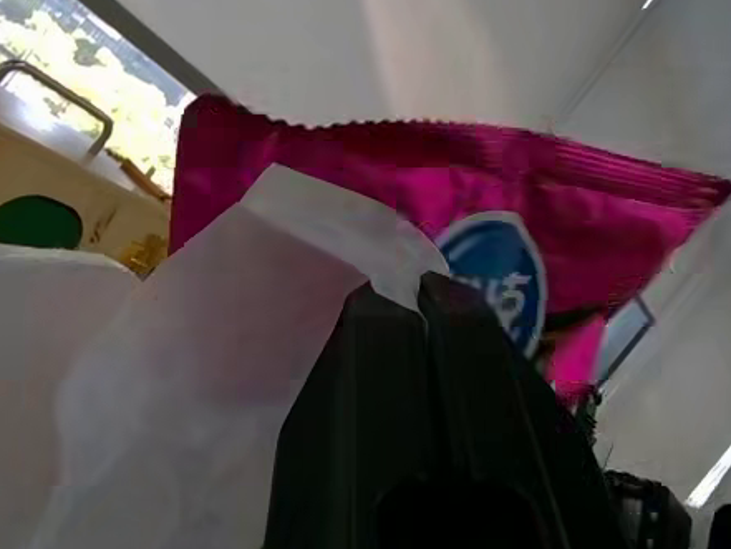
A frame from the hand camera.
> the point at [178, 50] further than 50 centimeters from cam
yes
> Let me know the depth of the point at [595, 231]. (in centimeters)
13.4 centimeters
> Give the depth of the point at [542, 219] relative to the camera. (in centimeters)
13.0 centimeters
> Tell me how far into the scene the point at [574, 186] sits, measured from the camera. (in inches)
5.2 inches
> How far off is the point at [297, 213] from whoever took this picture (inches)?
4.0 inches
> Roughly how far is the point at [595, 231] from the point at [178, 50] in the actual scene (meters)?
0.743 meters
